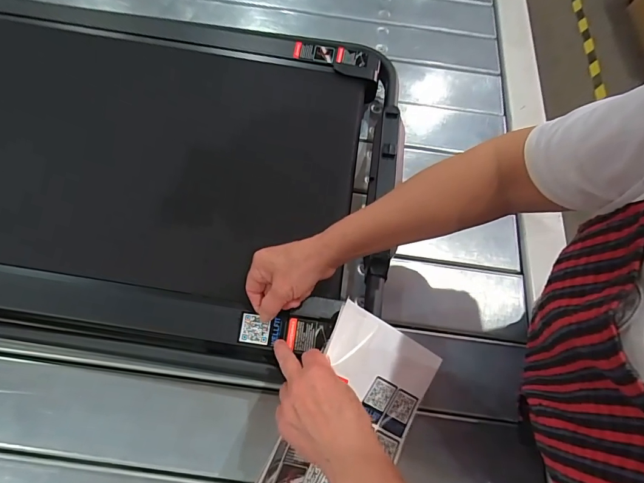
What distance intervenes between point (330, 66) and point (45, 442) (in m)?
0.629

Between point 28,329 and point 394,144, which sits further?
point 394,144

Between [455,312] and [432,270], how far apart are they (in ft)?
0.216

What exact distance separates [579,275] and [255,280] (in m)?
0.288

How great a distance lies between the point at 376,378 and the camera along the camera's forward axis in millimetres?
429

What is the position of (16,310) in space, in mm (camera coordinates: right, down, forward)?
(-347, 78, 431)

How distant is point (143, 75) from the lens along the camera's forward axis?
561mm

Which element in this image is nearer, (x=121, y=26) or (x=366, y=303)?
(x=366, y=303)

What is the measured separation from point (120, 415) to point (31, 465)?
0.101 m

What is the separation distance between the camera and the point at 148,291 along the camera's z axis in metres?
0.428

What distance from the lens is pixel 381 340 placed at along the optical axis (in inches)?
16.69

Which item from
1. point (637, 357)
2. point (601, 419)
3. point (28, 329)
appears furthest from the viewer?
point (28, 329)

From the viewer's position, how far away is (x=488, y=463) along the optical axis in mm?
448

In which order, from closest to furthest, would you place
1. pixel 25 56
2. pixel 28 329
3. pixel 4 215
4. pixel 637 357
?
pixel 637 357 < pixel 28 329 < pixel 4 215 < pixel 25 56

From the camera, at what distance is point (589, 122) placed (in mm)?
277

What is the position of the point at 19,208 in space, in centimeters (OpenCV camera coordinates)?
(-38.1, -4.2, 47.8)

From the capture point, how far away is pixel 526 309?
0.531 m

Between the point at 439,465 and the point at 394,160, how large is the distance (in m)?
0.384

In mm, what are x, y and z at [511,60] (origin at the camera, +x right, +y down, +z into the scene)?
(397, -376, 795)

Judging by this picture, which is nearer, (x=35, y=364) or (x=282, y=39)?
(x=35, y=364)

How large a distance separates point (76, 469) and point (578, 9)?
279.2cm

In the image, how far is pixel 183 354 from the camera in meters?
0.418

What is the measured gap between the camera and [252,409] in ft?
1.498
